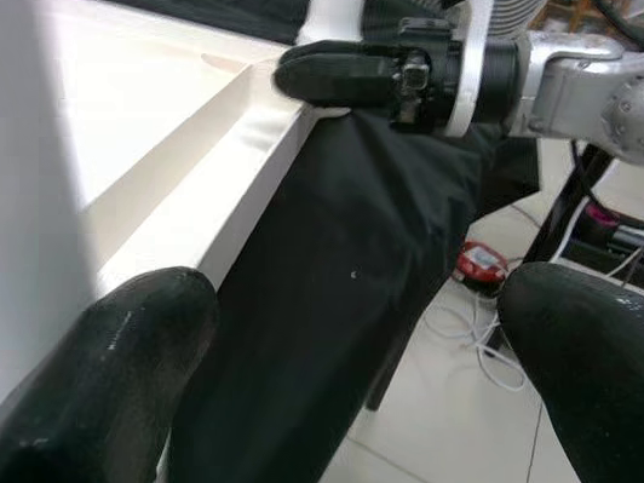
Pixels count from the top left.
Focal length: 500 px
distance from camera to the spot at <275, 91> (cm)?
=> From the viewpoint of this photo, the spot at <275, 91> is 31.7 cm away.
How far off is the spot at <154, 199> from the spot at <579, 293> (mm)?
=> A string stretched from the spot at <579, 293> to the spot at <154, 199> would measure 179 mm.
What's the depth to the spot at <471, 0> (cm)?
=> The camera sees the spot at <471, 0> at a depth of 26.8 cm.
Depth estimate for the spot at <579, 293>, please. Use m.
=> From the viewpoint of this photo, the spot at <579, 293> is 0.081 m away.
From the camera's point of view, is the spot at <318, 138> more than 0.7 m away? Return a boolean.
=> False
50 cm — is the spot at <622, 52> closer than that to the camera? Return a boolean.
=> True
